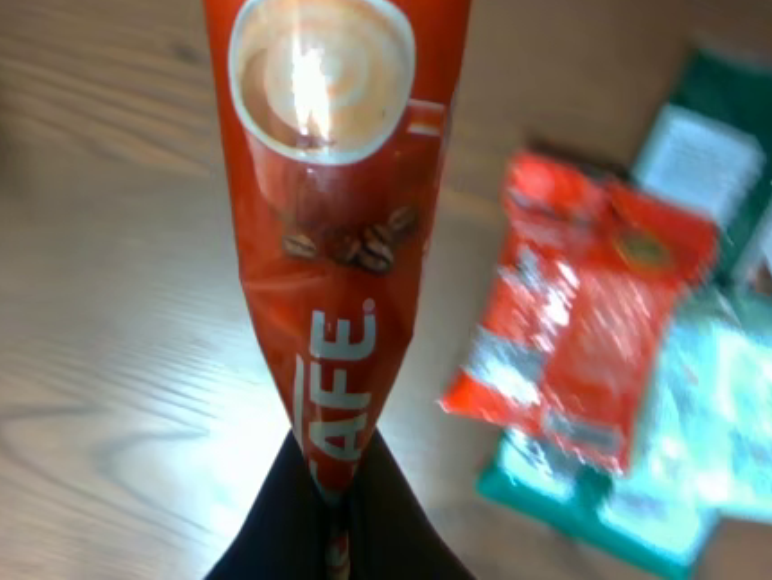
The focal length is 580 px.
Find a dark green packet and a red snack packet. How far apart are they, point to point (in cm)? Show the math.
Dark green packet: pixel (769, 151), depth ≈ 32.2 cm
Red snack packet: pixel (605, 255), depth ≈ 31.9 cm
Offset in the image plane ≈ 11.0 cm
Depth offset = 32.2 - 31.9 = 0.3 cm
Distance = √(offset in the image plane² + depth offset²) = √(11.0² + 0.3²) = 11.0 cm
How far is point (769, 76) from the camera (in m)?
0.324
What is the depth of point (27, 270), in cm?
42.5
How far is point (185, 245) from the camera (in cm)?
40.1
